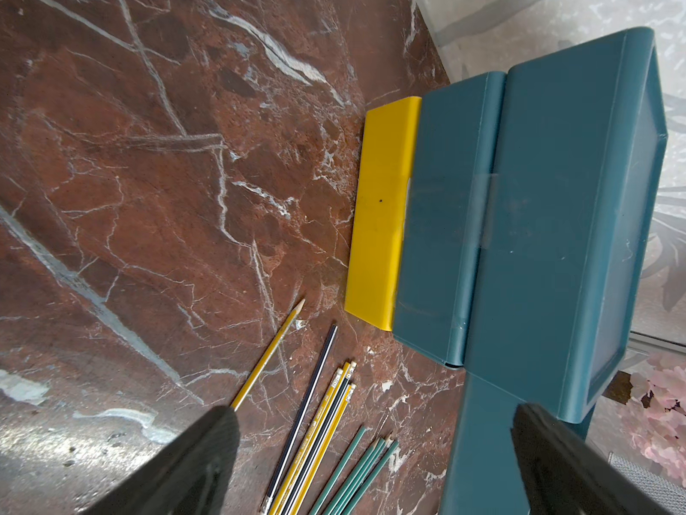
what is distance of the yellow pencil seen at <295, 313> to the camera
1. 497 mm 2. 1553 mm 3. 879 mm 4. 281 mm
4
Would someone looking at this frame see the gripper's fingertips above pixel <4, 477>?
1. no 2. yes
2
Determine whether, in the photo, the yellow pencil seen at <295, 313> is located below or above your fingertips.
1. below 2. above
2
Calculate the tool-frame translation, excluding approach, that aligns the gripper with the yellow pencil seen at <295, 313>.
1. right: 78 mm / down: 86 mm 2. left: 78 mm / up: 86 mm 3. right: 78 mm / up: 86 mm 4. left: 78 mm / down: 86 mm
4
